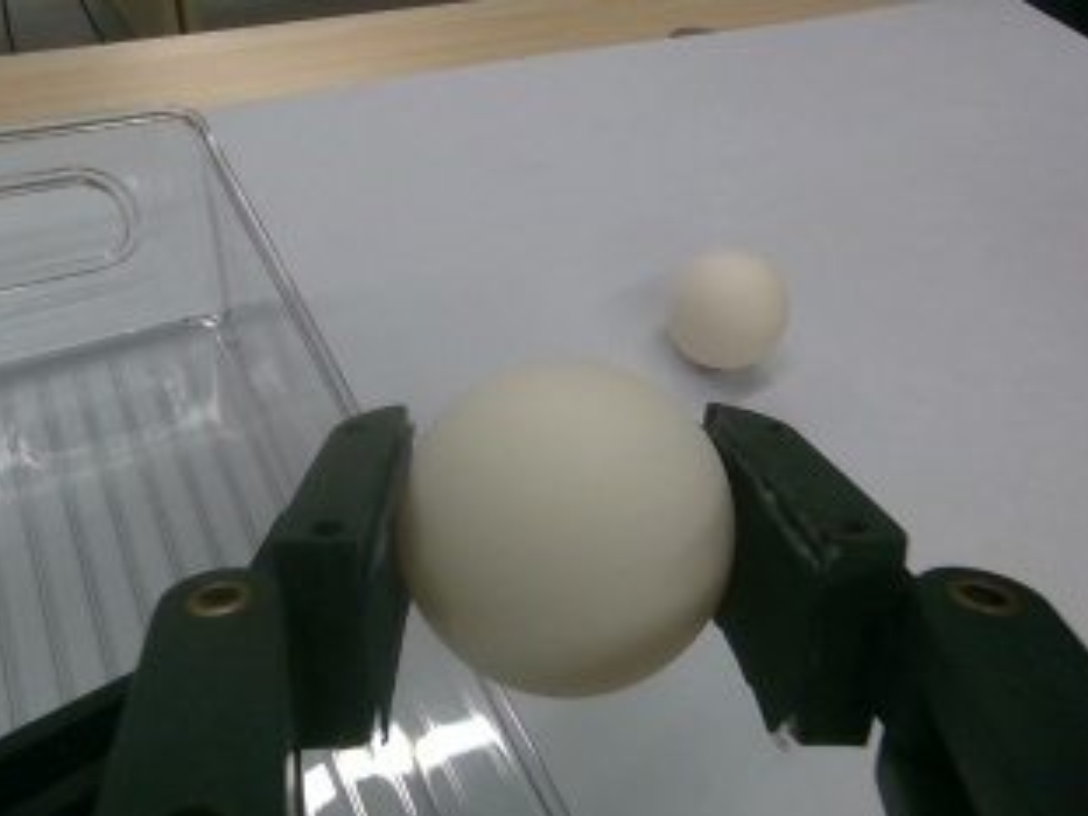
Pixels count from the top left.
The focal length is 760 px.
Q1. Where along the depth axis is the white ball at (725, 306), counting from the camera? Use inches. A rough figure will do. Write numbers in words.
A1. Ten inches.

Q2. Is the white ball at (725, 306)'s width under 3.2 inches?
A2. Yes.

